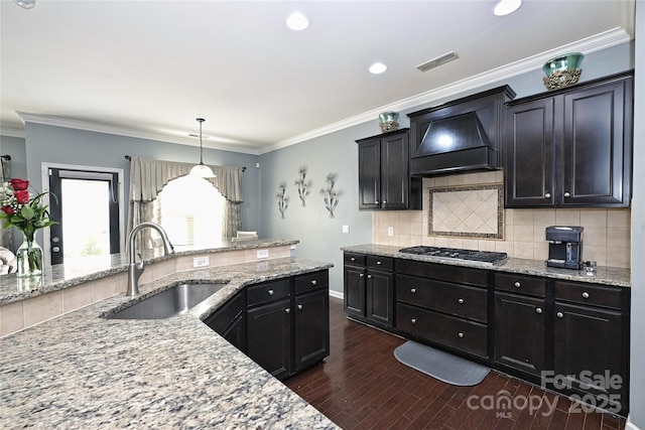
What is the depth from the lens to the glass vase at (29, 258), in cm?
150.7
